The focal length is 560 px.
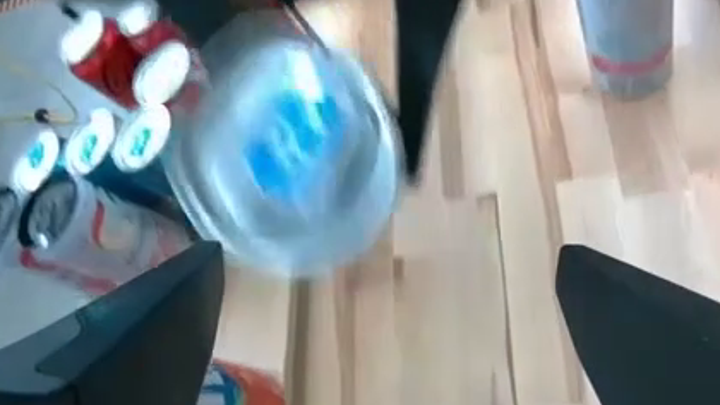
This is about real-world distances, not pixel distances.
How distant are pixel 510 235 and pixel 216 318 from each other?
0.350m

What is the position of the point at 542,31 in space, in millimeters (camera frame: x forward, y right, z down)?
(478, 158, -148)

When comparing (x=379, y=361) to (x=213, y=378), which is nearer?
(x=213, y=378)

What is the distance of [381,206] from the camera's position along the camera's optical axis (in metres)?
0.161

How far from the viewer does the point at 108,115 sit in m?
0.403

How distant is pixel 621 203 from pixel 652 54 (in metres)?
0.105

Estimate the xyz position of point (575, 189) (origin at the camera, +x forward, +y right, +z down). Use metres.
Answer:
(0.416, 0.159, -0.010)

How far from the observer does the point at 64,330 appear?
0.068 meters

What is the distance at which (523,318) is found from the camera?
15.66 inches

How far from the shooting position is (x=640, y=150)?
405 mm

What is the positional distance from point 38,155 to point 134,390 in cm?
41.8

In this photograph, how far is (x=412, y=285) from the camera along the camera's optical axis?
0.443m

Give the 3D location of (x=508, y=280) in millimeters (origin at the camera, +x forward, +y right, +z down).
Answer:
(412, 108, 56)

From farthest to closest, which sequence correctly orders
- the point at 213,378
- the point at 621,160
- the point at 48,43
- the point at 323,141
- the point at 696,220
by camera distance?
the point at 48,43 > the point at 621,160 > the point at 696,220 > the point at 213,378 > the point at 323,141

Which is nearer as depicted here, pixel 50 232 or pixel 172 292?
pixel 172 292

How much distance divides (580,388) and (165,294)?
0.349 m

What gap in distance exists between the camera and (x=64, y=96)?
2370 mm

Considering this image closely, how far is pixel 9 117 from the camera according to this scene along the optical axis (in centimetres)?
251.7

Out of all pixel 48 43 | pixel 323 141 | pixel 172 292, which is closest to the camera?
pixel 172 292

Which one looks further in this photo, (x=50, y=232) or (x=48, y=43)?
(x=48, y=43)

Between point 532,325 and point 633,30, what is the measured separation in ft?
0.679

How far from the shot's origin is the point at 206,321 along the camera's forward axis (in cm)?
9.6

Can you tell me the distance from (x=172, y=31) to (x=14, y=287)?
200.5 cm
